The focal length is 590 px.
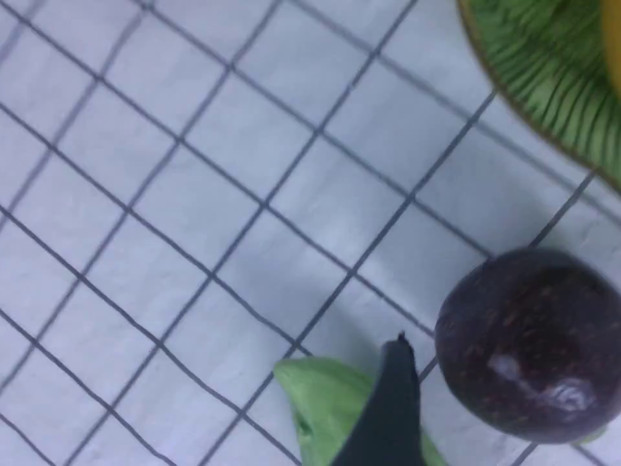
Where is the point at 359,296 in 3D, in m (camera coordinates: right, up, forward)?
(0.022, -0.029, 0.265)

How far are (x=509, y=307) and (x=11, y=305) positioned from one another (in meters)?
0.263

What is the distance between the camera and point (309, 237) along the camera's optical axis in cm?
27.6

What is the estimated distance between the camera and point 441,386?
0.821 feet

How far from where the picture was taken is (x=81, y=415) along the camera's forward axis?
0.305 meters

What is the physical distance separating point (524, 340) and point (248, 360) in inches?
5.56

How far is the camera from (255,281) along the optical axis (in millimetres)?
282

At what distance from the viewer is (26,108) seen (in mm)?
333

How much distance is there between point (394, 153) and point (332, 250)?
0.053m

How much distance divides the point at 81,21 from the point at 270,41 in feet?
0.366

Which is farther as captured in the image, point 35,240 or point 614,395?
point 35,240

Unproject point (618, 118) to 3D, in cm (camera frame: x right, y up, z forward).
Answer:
(11.6, 4.3, 21.7)

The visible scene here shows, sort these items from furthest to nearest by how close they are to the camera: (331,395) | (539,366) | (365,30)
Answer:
1. (365,30)
2. (331,395)
3. (539,366)

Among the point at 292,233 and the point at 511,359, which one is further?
the point at 292,233

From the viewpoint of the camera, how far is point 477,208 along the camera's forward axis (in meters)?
0.252

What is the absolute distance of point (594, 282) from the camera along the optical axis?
7.41 inches

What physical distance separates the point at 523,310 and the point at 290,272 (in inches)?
4.79

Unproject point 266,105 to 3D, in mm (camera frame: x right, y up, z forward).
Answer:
(-21, 62, 290)

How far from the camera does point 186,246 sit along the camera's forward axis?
0.295m

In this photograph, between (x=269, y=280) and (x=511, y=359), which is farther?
(x=269, y=280)

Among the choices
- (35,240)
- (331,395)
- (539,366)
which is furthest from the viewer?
(35,240)

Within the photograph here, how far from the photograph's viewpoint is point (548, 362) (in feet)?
0.576

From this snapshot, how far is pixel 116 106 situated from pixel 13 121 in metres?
0.065
